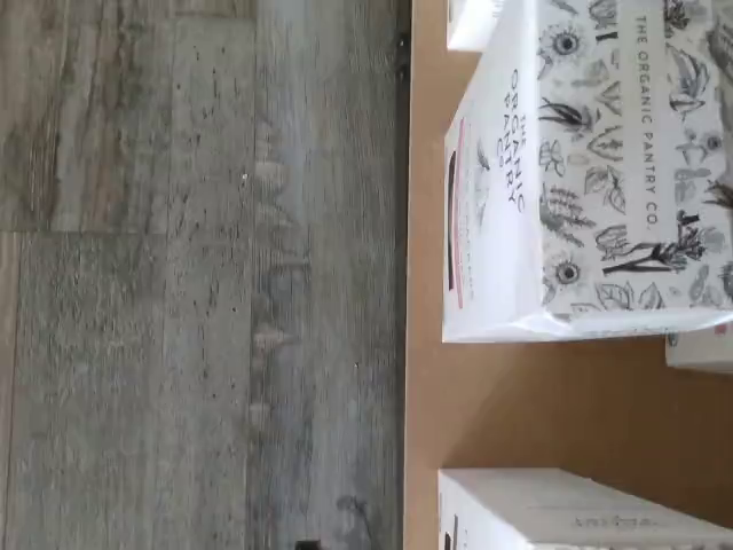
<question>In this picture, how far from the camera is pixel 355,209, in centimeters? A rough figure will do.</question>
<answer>45 centimeters</answer>
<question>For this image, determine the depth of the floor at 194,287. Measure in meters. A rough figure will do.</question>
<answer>0.44 meters</answer>
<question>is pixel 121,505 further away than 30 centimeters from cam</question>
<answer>yes</answer>
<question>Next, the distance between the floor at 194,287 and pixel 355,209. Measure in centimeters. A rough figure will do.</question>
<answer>12 centimeters</answer>
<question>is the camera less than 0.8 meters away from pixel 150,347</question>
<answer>yes</answer>
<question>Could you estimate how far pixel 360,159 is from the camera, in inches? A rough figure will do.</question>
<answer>18 inches</answer>
